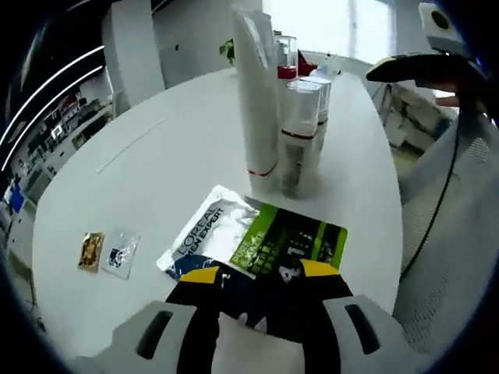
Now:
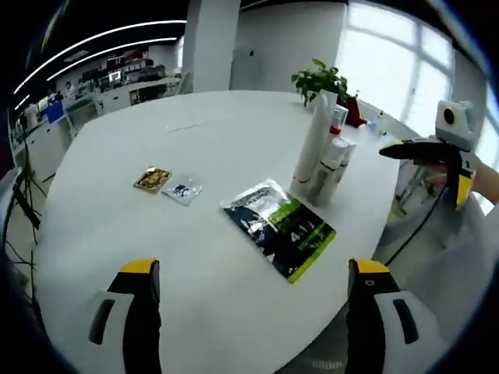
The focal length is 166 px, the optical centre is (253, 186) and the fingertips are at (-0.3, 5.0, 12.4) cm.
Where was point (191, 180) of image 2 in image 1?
[122, 235]
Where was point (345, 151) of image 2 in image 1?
[319, 97]
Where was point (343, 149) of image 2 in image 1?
[316, 94]
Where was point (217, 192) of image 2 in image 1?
[156, 240]
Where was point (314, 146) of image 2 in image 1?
[261, 110]
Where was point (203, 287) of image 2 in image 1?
out of view
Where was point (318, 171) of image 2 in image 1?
[285, 146]
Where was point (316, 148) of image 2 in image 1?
[267, 112]
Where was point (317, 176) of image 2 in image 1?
[287, 155]
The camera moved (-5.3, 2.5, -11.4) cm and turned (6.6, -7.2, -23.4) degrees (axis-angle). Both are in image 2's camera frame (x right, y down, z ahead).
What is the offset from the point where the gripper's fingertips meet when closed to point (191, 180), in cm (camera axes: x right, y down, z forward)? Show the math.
Same point in image 1: (122, 235)
Lens distortion: too large to triangulate
Estimated depth ≈ 29.3 cm
Right of the camera ≈ -11.4 cm
Down from the camera ≈ -1.2 cm
From the fingertips = (right, down, depth) - fingertips = (-11.4, -1.2, 29.3) - (-0.3, 5.0, 12.4) = (-11.1, -6.2, 16.9) cm
Would the fingertips close on that exact spot? no
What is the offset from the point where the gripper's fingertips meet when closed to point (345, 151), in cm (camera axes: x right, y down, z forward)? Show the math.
Same point in image 1: (319, 97)
Lens distortion: too large to triangulate
Estimated depth ≈ 21.9 cm
Right of the camera ≈ 13.9 cm
Down from the camera ≈ -5.3 cm
From the fingertips = (right, down, depth) - fingertips = (13.9, -5.3, 21.9) - (-0.3, 5.0, 12.4) = (14.2, -10.3, 9.5) cm
Would the fingertips close on that exact spot? no
